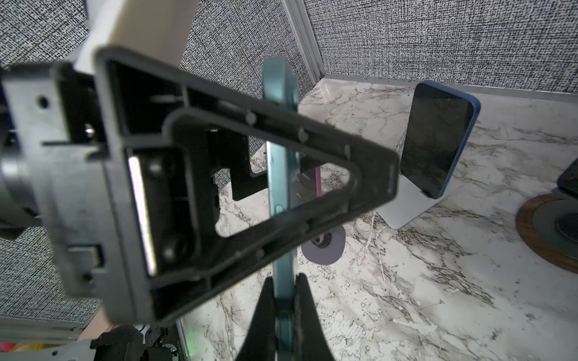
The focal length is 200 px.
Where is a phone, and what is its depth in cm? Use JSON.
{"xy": [444, 112], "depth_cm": 22.2}
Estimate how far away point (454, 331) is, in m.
0.239
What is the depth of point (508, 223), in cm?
26.7
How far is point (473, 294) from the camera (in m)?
0.248
